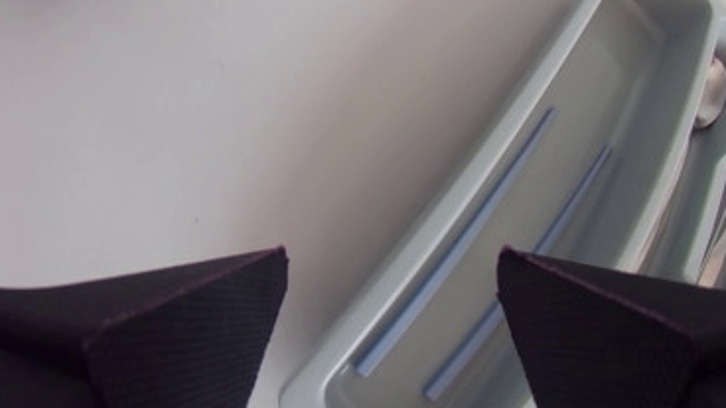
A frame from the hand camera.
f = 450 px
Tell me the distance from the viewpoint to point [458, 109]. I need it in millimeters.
233 mm
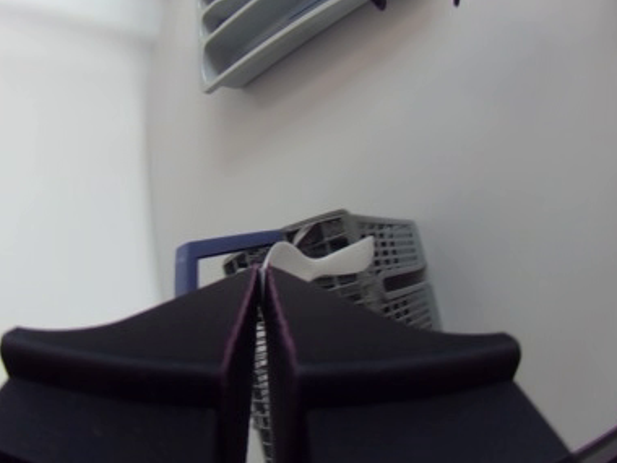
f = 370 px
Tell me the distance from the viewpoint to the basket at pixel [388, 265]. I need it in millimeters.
288 mm
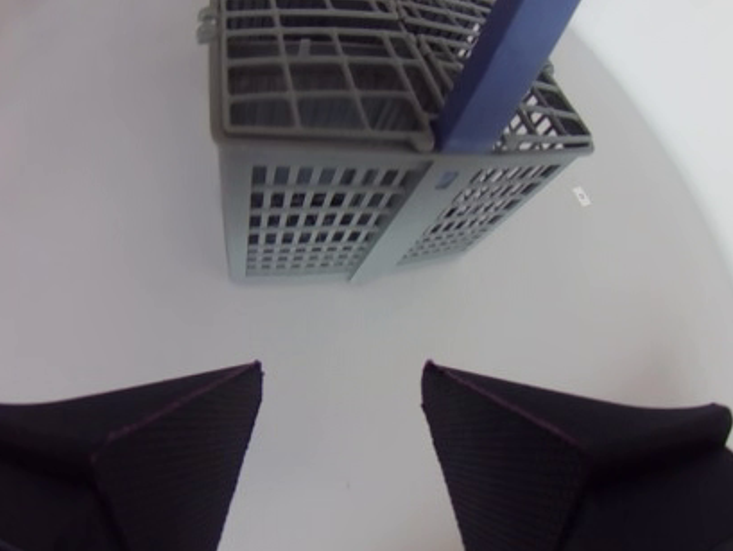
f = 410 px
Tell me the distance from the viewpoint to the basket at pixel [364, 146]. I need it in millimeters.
115 mm
